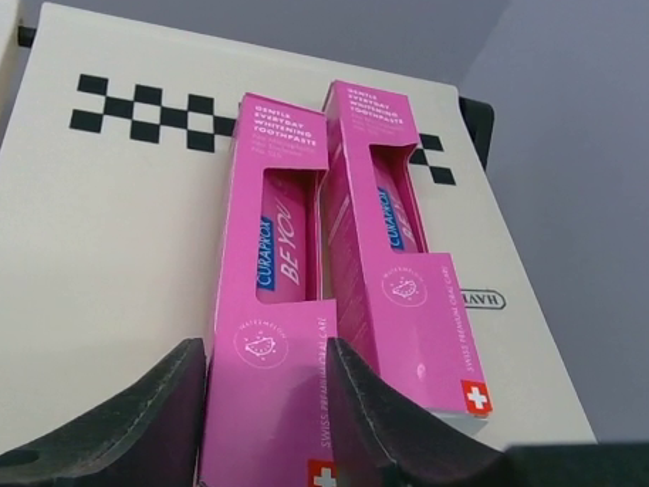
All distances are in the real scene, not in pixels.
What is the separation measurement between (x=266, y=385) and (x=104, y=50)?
19.8cm

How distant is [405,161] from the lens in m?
0.252

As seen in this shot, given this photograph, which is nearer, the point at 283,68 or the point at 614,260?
the point at 283,68

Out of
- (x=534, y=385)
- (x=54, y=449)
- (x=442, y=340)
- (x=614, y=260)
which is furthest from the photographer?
(x=614, y=260)

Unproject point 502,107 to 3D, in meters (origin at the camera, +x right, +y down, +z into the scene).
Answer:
(0.129, -0.099, 0.422)

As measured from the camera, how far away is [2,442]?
0.145 metres

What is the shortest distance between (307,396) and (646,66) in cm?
28.1

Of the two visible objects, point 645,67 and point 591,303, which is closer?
point 645,67

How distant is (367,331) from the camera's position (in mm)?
172

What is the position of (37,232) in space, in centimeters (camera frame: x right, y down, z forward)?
(-10.2, -0.4, 19.1)

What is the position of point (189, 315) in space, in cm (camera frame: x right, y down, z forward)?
(-4.7, 2.5, 19.1)

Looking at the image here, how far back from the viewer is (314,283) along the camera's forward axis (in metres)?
0.191

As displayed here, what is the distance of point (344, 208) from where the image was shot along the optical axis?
21.1cm

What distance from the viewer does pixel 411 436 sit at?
0.266 feet

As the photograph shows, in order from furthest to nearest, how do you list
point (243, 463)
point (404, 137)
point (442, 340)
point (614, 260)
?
1. point (614, 260)
2. point (404, 137)
3. point (442, 340)
4. point (243, 463)

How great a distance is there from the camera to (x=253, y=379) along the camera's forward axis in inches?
5.58

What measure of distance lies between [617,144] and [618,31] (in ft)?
0.210

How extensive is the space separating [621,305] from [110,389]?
0.911ft

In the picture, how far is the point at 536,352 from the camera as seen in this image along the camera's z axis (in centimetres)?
23.1

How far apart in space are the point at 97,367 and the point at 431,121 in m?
0.222

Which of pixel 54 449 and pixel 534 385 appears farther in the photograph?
pixel 534 385

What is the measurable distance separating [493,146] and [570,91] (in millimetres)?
73

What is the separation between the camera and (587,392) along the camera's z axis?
13.22 inches
